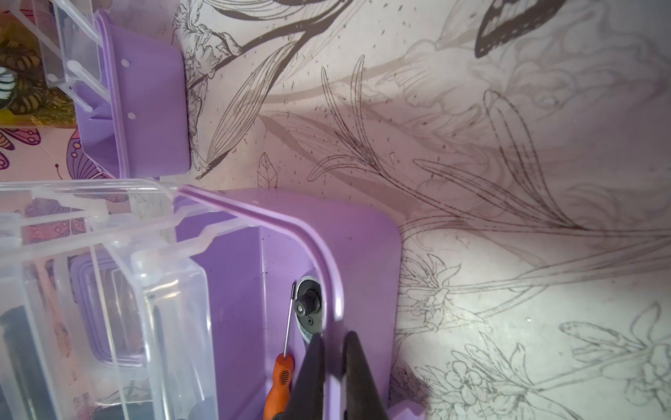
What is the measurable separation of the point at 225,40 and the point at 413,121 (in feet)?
0.66

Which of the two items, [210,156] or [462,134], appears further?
[210,156]

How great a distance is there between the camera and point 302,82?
6.84 inches

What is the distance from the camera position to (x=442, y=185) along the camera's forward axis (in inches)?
4.95

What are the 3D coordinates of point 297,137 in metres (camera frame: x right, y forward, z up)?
(-0.029, 0.186, 0.052)

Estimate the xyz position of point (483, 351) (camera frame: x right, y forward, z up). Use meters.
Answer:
(0.075, 0.126, -0.067)

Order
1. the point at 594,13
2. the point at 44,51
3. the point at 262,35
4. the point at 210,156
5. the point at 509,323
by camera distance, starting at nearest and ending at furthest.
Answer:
the point at 594,13 < the point at 509,323 < the point at 262,35 < the point at 210,156 < the point at 44,51

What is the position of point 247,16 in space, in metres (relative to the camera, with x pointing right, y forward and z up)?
(-0.073, 0.200, 0.149)

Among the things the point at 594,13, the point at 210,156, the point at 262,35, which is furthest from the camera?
the point at 210,156

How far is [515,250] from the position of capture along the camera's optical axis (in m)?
0.11

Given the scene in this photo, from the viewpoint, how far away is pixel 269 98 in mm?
199

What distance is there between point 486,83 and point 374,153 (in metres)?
0.06

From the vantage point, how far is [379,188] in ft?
0.49

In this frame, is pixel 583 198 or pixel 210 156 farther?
pixel 210 156

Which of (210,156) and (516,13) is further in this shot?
(210,156)

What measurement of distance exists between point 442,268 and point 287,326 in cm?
13.4

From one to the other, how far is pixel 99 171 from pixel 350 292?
0.77 meters

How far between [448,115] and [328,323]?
0.341ft

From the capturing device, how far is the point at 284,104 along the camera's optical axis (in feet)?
0.62

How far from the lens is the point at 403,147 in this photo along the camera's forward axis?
13.5 centimetres

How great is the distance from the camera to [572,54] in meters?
0.09

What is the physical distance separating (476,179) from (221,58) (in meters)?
0.25

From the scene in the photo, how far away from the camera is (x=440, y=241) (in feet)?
0.43
